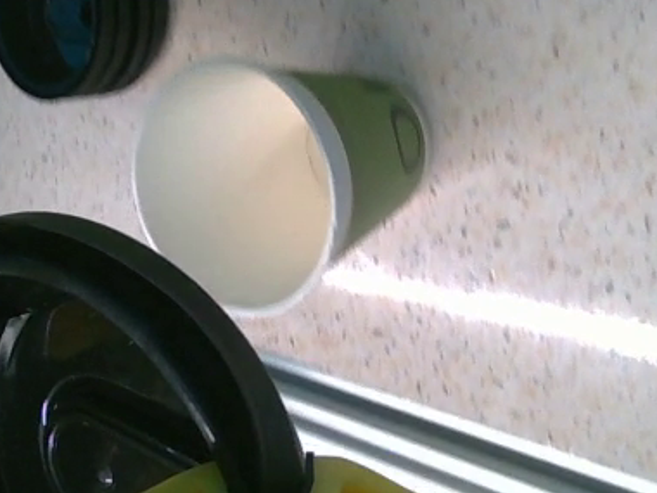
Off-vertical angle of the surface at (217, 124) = 4 deg
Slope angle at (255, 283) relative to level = 70 deg
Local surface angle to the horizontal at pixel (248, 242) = 84 deg
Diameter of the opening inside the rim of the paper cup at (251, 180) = 8.0 cm
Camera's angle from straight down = 34 deg
